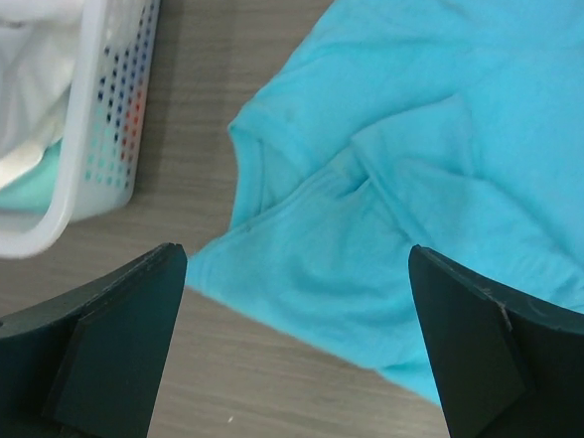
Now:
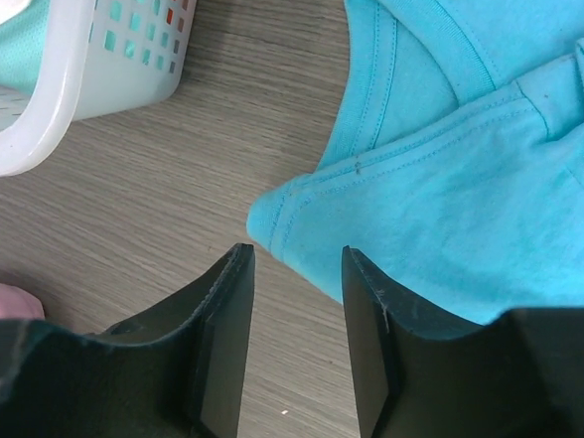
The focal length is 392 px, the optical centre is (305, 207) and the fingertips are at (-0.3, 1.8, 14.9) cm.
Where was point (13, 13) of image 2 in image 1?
[29, 167]
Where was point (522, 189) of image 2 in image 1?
[345, 223]
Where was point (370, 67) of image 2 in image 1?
[250, 167]
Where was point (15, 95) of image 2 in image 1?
[28, 214]
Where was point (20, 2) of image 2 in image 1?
[34, 161]
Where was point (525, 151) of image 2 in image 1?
[340, 200]
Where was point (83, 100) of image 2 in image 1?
[76, 208]
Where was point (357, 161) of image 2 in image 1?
[247, 224]
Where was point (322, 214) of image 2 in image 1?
[229, 260]
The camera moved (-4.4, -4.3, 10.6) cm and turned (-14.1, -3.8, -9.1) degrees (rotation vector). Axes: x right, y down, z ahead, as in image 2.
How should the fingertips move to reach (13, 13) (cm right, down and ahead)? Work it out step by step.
Match in image 1: (29, 167)
Lens distortion: small
Without the rotation = (29, 167) rotated by (14.1, 3.8, 9.1) degrees = (66, 26)
Parallax in x = 66 − 13 = 53 px
Pixels from centre = 66 − 305 = -239 px
Depth = (focal length × move right − pixels from centre × move ahead) ÷ parallax = (392 × (-4.4) − (-239) × 10.6) ÷ 53 = (-1724.8 − (-2533.4)) ÷ 53 = 808.6 ÷ 53 = 15.3 cm
Right of the camera ≈ -11.6 cm
Down from the camera ≈ -7.7 cm
From the fingertips = (right, down, depth) − fingertips = (-11.6, -7.7, 15.3) − (-0.3, 1.8, 14.9) = (-11.3, -9.5, 0.4) cm
Between the fingers? no
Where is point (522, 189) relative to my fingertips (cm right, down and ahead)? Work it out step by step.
Match in image 1: (345, 223)
Lens distortion: small
Without the rotation = (345, 223) rotated by (14.1, 3.8, 9.1) degrees = (377, 134)
Parallax in x = 377 − 522 = -145 px
Pixels from centre = 377 − 305 = 72 px
Depth = (focal length × move right − pixels from centre × move ahead) ÷ parallax = (392 × (-4.4) − 72 × 10.6) ÷ (-145) = (-1724.8 − 763.2) ÷ (-145) = -2488 ÷ (-145) = 17.2 cm
Right of the camera = (x − centre x) × depth ÷ focal length = (522 − 305) × 17.2 ÷ 392 = 9.5 cm
Down from the camera = (y − centre y) × depth ÷ focal length = (189 − 207) × 17.2 ÷ 392 = -0.8 cm
From the fingertips = (right, down, depth) − fingertips = (9.5, -0.8, 17.2) − (-0.3, 1.8, 14.9) = (9.8, -2.6, 2.3) cm
Between the fingers? no
